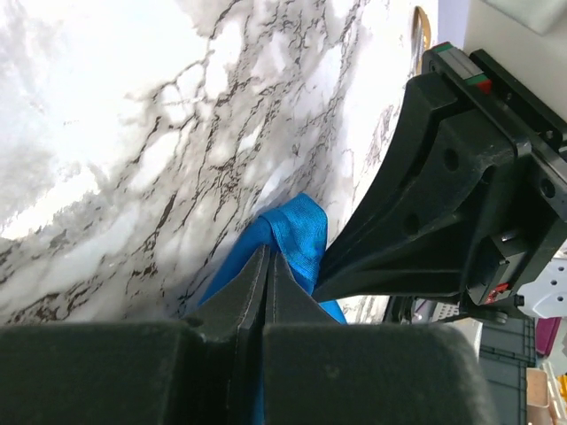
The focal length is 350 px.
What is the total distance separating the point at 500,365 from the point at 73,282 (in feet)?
8.80

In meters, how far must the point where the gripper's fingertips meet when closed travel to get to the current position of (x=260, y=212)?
0.02

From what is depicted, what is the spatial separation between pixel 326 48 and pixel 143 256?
0.16m

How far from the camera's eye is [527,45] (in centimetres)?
10.1

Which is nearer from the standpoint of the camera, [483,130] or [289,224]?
[483,130]

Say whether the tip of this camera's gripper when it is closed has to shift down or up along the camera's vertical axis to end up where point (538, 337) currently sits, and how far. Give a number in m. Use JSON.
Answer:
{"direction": "down", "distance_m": 0.799}

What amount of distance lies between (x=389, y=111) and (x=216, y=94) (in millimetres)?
245

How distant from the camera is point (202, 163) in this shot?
4.74 inches

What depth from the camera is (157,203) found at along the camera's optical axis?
10.5cm

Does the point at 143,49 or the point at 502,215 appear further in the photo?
the point at 502,215

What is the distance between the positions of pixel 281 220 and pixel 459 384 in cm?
12.8

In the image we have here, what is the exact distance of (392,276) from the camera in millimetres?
179

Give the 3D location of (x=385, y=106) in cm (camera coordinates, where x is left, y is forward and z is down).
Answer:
(-9.1, 31.6, -10.1)

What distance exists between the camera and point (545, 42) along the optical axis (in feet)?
0.31

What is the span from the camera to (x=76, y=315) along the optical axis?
0.09m

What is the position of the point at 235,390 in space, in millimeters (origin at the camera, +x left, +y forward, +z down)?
(9, 60, 30)

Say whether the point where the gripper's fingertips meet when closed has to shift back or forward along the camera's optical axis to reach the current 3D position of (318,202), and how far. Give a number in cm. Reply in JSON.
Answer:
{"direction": "forward", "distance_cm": 5.9}

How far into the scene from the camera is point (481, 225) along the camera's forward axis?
0.408 feet

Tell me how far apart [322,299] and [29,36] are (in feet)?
0.52

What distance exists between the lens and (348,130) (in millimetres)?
239

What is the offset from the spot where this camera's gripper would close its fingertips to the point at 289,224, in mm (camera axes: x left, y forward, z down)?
(-8, 11, -15)

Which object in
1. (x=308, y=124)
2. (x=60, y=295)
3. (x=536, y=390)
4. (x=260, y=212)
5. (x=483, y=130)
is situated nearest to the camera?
(x=60, y=295)

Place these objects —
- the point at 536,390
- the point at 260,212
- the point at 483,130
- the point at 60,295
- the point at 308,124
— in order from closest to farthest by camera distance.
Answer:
the point at 60,295 → the point at 483,130 → the point at 260,212 → the point at 308,124 → the point at 536,390

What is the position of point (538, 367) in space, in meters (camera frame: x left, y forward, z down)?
(-1.609, 2.188, 0.959)

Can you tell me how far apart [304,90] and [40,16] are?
0.12 m

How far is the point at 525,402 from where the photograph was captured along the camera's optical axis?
6.556ft
